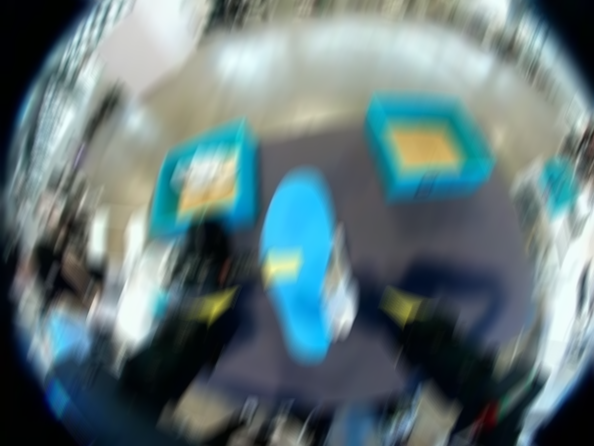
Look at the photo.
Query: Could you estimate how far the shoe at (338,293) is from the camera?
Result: Roughly 42.3 cm.
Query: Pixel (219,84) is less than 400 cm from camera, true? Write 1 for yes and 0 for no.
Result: 1
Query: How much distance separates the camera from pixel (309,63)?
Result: It's 196.5 cm away.
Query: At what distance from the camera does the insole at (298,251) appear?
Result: 23.1 cm or so.
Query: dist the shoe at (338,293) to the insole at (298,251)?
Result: Close to 24.0 cm.
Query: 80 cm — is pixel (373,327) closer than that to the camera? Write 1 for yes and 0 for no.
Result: 1
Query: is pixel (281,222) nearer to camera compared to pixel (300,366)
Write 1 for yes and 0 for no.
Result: 1
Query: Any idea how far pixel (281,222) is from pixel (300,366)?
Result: Somewhere around 47.7 cm.
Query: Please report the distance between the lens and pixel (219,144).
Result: Close to 59.7 cm.
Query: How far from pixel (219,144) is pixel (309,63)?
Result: That's roughly 239.8 cm.
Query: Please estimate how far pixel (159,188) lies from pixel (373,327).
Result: About 84.7 cm.
